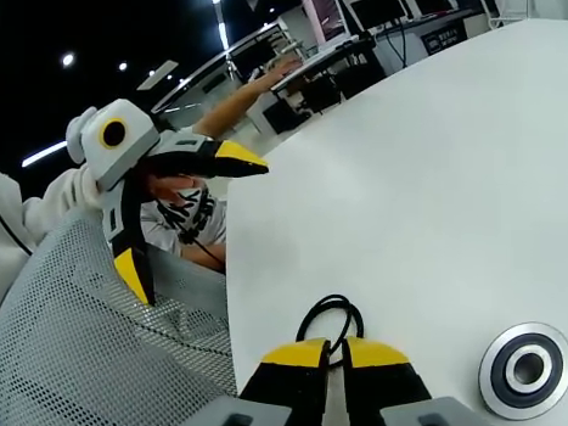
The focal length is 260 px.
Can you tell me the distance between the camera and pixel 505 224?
0.112 m

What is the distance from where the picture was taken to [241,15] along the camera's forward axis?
3837 millimetres

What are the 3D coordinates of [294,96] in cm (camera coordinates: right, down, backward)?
(11.8, -177.6, -366.5)

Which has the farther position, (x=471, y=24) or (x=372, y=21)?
(x=372, y=21)

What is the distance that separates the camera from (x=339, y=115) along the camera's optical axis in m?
0.450

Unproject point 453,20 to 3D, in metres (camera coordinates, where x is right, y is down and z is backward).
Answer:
(1.239, -1.566, -1.267)

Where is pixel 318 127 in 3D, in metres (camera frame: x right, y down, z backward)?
(0.061, -0.162, -0.463)

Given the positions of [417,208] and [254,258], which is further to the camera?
[254,258]

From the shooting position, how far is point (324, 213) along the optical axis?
9.43 inches

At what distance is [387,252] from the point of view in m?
0.159

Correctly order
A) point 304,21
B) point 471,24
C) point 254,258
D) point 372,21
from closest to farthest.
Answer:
point 254,258
point 471,24
point 372,21
point 304,21

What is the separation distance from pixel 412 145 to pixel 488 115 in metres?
0.096

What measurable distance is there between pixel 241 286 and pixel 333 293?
103mm

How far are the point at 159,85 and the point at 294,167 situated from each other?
18.742 feet

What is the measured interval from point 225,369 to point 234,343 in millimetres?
108

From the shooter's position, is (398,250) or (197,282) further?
(197,282)

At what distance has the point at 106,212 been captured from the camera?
0.667ft

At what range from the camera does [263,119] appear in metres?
3.815

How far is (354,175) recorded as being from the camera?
0.258m

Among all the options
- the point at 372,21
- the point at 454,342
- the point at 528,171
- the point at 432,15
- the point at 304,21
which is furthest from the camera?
the point at 304,21

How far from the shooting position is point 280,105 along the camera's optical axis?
142.03 inches

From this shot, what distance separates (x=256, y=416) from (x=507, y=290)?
12.5 centimetres

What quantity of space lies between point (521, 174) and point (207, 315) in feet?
1.046
